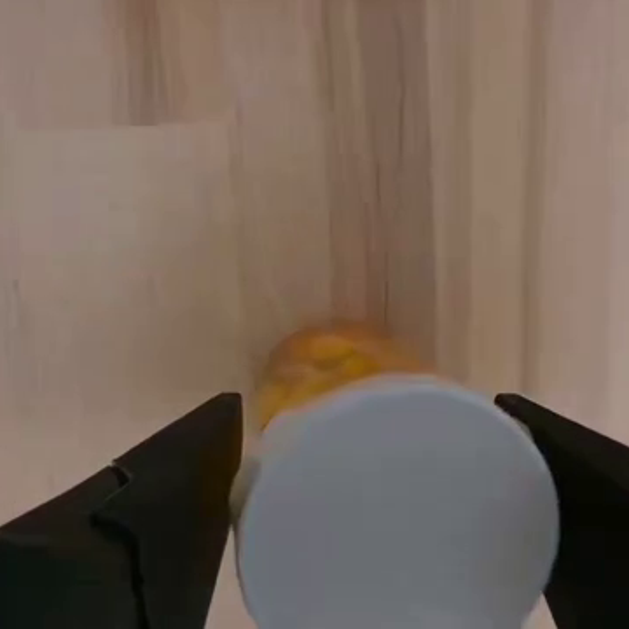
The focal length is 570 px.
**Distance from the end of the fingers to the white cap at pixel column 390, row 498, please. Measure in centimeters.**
3.3 cm

